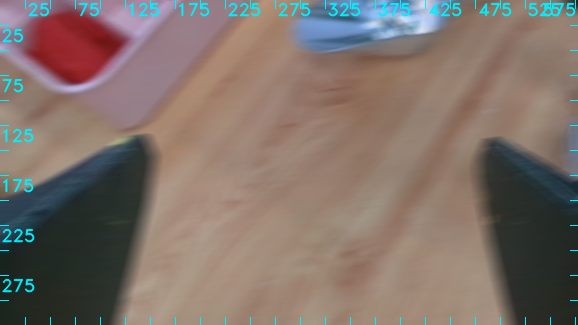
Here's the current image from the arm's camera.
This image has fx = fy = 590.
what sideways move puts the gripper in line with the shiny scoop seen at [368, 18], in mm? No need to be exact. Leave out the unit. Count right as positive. +35
